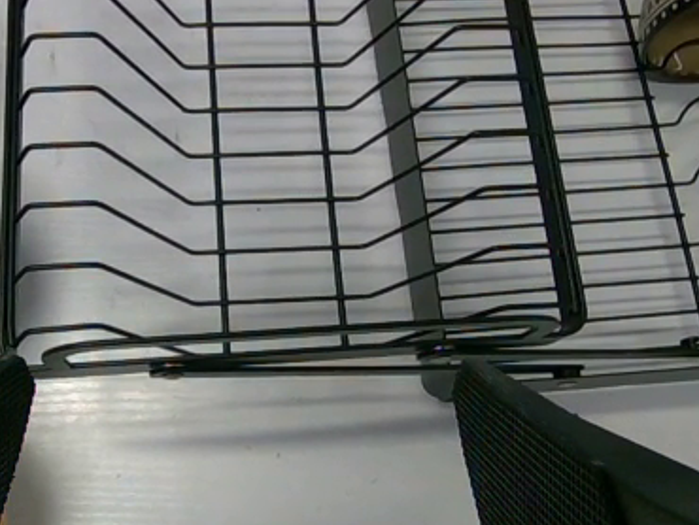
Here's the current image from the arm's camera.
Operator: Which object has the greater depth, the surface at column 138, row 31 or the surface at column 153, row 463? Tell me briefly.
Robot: It's the surface at column 138, row 31.
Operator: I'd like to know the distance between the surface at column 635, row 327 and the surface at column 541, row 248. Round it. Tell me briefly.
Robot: Best guess: 0.06 meters.
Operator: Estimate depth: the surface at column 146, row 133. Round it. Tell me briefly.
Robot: Maybe 0.40 meters.
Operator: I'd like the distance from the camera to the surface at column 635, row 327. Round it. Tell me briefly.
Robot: Around 0.41 meters.
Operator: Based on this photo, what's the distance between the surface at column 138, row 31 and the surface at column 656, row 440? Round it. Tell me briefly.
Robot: That's roughly 0.36 meters.
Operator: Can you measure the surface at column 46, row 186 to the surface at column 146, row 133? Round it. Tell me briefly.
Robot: They're about 0.06 meters apart.
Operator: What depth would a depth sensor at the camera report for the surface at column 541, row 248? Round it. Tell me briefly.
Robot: I'd estimate 0.42 meters.
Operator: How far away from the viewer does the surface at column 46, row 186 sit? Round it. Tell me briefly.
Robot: Approximately 0.38 meters.
